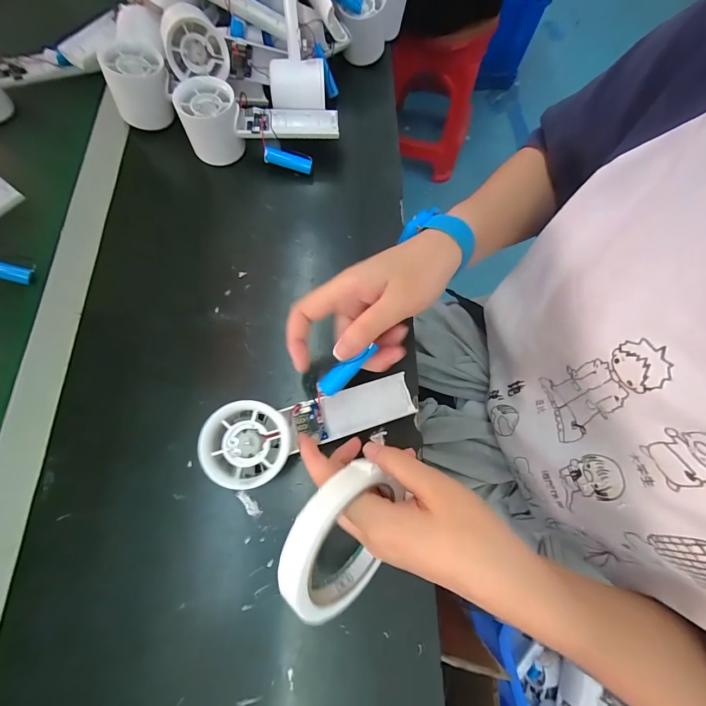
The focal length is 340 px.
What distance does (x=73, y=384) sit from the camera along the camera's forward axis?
0.289 meters

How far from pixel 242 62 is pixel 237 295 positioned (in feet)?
0.853

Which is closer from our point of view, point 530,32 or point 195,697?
point 195,697

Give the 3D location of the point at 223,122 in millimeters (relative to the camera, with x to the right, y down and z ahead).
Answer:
(-127, -226, 333)

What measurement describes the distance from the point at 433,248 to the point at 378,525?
0.589 feet

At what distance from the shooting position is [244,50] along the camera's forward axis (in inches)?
14.09

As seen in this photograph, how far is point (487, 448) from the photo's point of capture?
0.374 metres

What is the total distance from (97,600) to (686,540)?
377mm

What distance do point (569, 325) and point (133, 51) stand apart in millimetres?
484

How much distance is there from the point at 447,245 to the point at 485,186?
0.139 metres

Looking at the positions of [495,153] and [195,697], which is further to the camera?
[495,153]

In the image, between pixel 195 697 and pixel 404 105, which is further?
pixel 404 105

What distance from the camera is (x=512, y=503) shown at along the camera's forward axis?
0.372 m

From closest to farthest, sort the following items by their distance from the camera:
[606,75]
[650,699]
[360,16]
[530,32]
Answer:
[650,699] → [606,75] → [360,16] → [530,32]

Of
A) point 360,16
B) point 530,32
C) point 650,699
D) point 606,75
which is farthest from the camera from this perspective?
point 530,32

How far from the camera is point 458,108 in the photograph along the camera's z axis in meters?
1.141

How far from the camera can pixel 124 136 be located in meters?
0.373

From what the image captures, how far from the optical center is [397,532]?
0.186m

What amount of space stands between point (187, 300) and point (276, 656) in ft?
0.954

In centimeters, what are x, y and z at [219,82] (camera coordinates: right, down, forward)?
(-13.2, -26.7, 33.7)

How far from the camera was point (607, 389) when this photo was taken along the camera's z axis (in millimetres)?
220

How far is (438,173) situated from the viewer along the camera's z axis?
4.403ft

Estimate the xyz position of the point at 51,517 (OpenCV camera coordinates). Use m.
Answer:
(-0.223, 0.122, 0.251)
